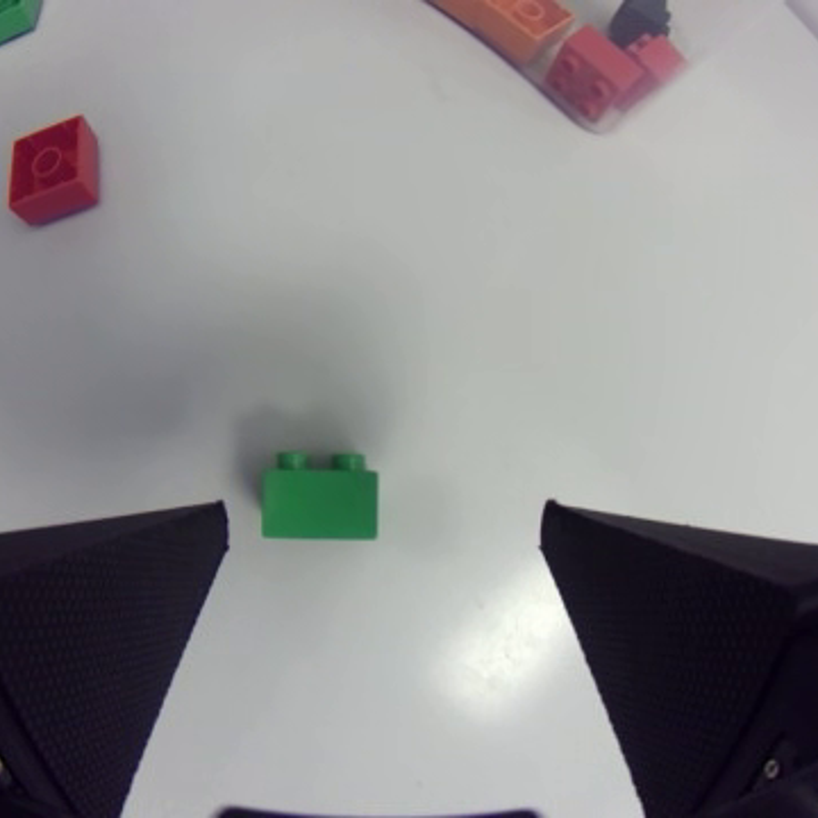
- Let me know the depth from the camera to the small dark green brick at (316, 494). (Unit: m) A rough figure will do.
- about 0.14 m
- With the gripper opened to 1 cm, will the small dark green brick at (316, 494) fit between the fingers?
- nope
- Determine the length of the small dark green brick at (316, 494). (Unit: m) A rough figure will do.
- about 0.03 m
